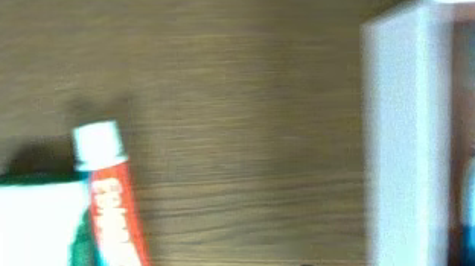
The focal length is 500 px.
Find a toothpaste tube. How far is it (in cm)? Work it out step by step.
Pixel: (101, 160)
Edge pixels: (98, 253), (144, 241)
Apparent size = sqrt((144 - 98)^2 + (253 - 241)^2) = 48 px
Actual size: about 2.5 cm
Distance from the camera = focal length * actual size / apparent size = 500 * 2.5 / 48 = 26.0 cm
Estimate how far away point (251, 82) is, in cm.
27.2
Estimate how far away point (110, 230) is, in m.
0.260
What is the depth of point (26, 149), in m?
0.282
